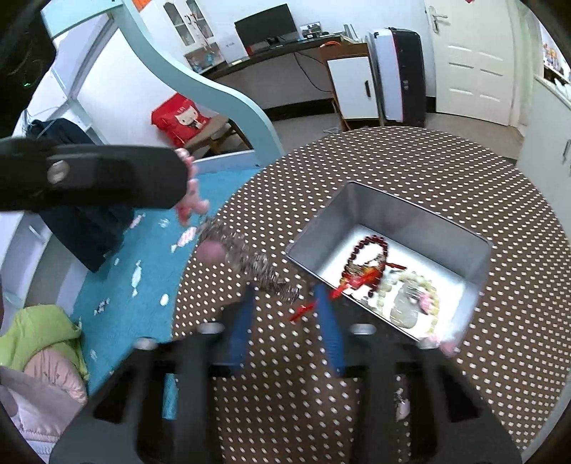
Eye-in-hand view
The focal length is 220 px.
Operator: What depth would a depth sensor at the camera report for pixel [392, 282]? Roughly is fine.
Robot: about 186 mm
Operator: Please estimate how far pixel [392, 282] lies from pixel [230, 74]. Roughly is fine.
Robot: about 2337 mm
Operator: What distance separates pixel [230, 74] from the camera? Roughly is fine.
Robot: about 1727 mm
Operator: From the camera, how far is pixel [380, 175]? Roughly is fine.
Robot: about 272 mm
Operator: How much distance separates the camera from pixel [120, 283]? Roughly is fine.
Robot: about 779 mm
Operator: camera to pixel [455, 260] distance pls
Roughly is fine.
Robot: about 153 mm
